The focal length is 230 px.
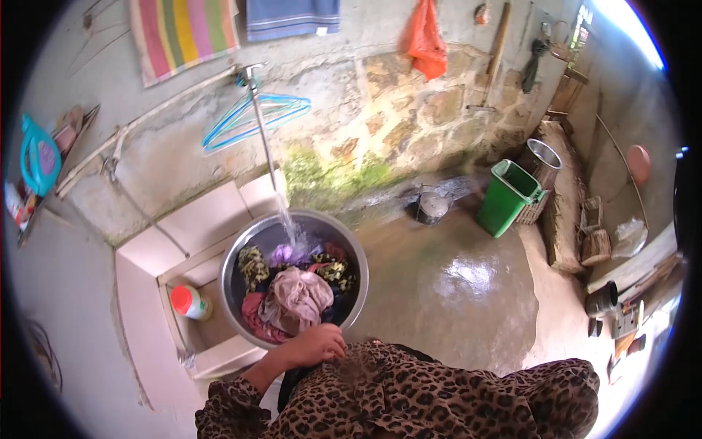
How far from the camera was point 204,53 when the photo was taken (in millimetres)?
450

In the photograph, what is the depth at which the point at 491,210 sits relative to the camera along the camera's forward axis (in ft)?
5.18

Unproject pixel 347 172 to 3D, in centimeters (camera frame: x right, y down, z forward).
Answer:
(-1.0, -21.8, 142.5)

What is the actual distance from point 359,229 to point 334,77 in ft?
3.57

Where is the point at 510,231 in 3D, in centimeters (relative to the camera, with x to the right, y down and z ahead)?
(154.8, 24.1, 174.4)

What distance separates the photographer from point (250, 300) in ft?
2.75

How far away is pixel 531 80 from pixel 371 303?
7.531 feet

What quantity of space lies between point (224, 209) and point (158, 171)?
400 millimetres

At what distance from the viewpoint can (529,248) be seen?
5.442 ft

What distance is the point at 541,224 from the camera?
5.791ft

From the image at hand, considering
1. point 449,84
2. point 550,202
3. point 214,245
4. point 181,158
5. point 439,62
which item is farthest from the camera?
point 550,202

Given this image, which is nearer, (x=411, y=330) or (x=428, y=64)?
(x=428, y=64)

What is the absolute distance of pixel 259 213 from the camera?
118.9 centimetres

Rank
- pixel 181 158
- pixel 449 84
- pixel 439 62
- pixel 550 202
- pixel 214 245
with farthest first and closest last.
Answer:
pixel 550 202
pixel 449 84
pixel 214 245
pixel 439 62
pixel 181 158

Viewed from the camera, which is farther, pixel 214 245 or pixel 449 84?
pixel 449 84

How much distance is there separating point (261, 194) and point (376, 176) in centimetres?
85.7

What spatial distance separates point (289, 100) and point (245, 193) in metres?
0.52

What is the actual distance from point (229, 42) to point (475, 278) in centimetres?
193.6

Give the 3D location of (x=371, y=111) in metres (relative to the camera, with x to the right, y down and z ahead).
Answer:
(0.123, -0.523, 1.161)

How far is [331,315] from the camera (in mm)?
850

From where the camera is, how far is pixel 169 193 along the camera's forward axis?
32.08 inches

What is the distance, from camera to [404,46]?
0.91 meters

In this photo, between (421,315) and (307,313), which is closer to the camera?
(307,313)
